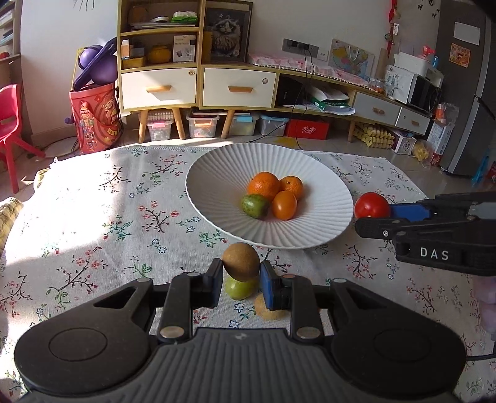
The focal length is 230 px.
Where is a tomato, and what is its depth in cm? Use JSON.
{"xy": [371, 205], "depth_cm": 17.5}
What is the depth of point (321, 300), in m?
0.09
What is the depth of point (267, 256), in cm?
24.2
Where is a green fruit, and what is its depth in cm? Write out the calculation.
Location: (255, 205)
Edge pixels: (241, 201), (267, 209)
Apparent size = √((267 − 241)² + (209 − 201)²) = 27 px
True size ≈ 3.2 cm
Distance = focal length × true size ÷ apparent size = 230 × 3.2 ÷ 27 = 27.3 cm
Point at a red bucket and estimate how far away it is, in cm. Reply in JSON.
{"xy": [95, 116], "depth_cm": 89.4}
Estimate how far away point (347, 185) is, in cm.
38.5
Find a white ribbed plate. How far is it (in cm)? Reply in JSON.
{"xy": [214, 173], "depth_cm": 30.3}
